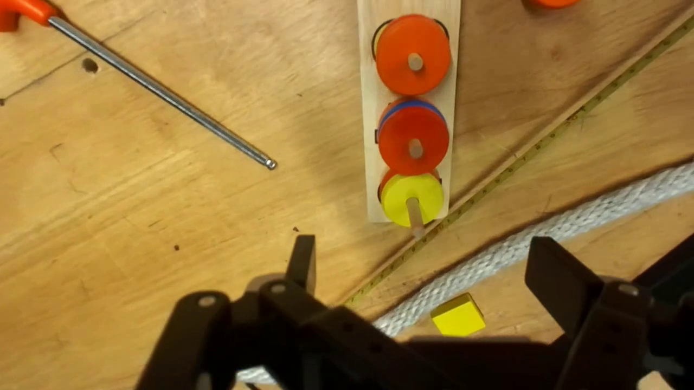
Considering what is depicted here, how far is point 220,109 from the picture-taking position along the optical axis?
0.255 m

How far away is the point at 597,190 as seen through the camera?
265 millimetres

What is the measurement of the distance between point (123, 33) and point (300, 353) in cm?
23.3

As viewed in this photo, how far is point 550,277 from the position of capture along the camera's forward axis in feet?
0.472

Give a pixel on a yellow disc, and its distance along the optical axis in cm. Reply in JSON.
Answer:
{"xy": [401, 202], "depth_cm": 23.1}

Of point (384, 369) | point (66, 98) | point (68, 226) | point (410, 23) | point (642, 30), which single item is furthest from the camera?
point (68, 226)

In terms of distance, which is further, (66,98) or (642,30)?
(66,98)

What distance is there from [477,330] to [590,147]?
0.521 ft

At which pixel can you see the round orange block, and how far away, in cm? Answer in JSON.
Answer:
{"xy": [413, 142], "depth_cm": 20.4}

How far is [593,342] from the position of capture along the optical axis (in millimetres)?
85

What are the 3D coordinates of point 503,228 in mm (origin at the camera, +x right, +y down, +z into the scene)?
(108, 22, 279)

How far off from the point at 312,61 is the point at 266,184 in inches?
3.46

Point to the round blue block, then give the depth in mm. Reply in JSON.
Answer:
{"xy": [413, 103], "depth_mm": 209}

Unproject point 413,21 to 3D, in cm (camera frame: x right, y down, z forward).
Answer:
(3.1, -8.4, 19.1)

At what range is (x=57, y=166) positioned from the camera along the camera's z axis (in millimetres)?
277

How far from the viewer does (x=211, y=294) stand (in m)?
0.109

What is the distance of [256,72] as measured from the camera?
245 mm

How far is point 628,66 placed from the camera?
0.233 meters

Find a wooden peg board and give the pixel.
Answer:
(374, 208)

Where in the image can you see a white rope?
(504,244)

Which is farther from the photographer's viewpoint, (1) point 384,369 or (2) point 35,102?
(2) point 35,102

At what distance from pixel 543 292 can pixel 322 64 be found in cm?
17.3
